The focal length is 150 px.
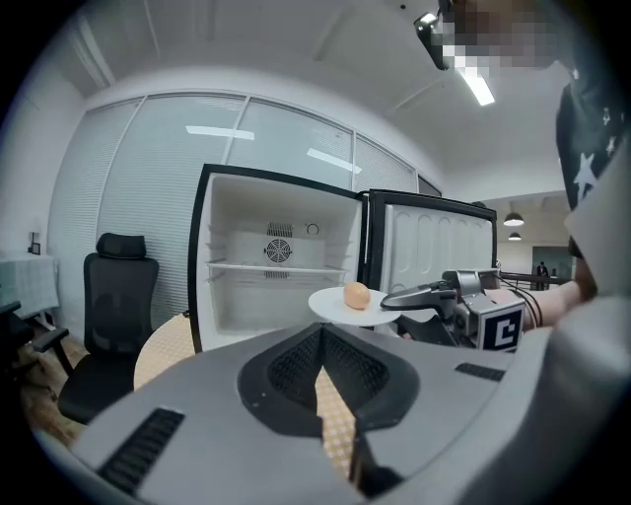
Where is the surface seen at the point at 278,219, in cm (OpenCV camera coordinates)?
(-13.9, -11.7, 51.1)

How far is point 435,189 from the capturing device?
6.969ft

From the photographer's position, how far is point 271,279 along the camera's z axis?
508mm

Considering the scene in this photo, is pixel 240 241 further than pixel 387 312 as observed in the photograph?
Yes

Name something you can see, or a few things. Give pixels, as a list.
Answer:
- ceiling light strip (480, 87)

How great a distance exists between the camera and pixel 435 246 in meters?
0.324

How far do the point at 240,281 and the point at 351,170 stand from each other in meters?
1.378

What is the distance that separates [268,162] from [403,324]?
126.4 cm

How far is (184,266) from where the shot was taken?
2.614 ft

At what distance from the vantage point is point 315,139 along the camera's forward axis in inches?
46.25

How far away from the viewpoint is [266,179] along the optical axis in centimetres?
29.9

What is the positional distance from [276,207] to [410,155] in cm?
235.4

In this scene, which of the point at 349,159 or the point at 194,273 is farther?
the point at 349,159

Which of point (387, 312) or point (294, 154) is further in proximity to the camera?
point (294, 154)

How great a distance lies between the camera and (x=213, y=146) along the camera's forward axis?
843 mm

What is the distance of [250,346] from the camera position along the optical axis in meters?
0.072

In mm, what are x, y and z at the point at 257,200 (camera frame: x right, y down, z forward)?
(-166, -143, 384)

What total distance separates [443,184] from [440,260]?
3034mm
